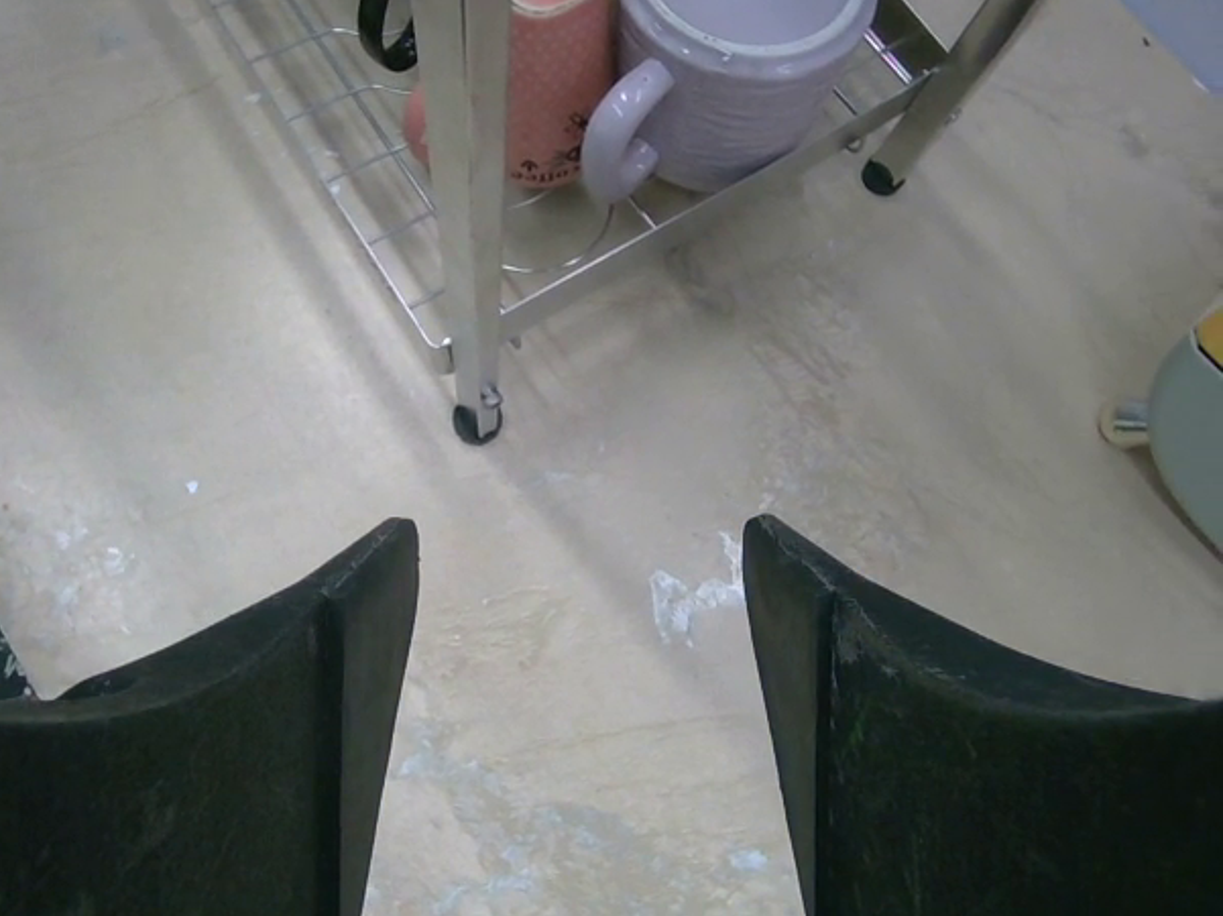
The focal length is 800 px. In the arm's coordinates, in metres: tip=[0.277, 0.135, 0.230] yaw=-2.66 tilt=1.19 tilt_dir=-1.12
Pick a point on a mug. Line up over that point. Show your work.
Mug: pixel (737, 37)
Where the gripper would land: (546, 622)
Offset right in the picture ~ 0.064 m
Offset up in the picture ~ 0.201 m
Picture right, in the arm's axes = (cos(yaw), sin(yaw)) = (cos(-2.66), sin(-2.66)) = (-0.886, -0.463)
Picture up, in the arm's axes = (-sin(yaw), cos(yaw)) = (0.463, -0.886)
Move = offset right * picture right + offset up * picture up = 0.064 * (-0.886, -0.463) + 0.201 * (0.463, -0.886) = (0.036, -0.208) m
New position = tip + move = (0.277, 0.135) + (0.036, -0.208) = (0.313, -0.073) m
Length of the move = sqrt(0.036**2 + (-0.208)**2) = 0.211 m
Lined up before the move (within 0.02 m)? 0.211 >= 0.02, so no
